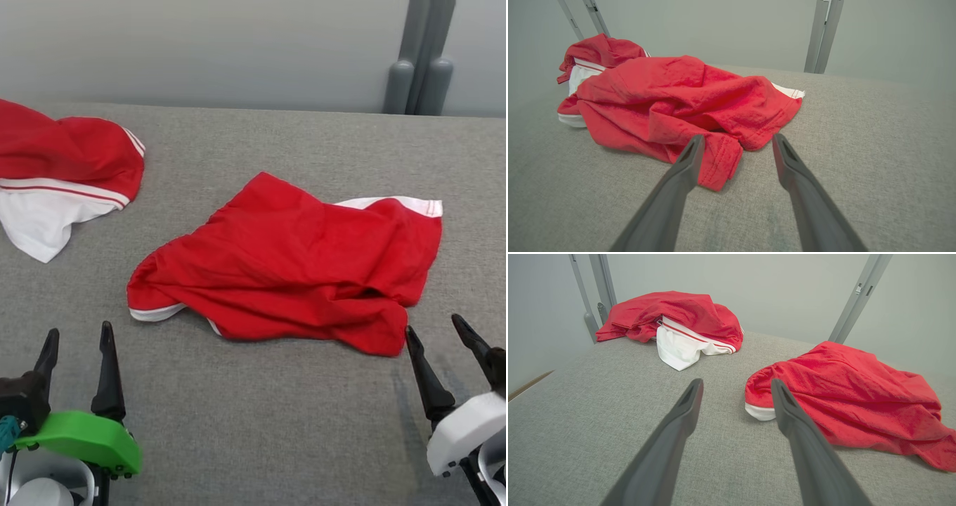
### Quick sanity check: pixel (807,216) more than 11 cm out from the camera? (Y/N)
N.

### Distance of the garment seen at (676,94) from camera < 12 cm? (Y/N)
N.

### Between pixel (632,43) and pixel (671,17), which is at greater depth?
Pixel (671,17).

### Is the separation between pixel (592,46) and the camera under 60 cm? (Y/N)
Y.

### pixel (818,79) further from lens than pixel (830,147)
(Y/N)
Y.

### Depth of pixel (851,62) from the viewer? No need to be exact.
About 58 cm.

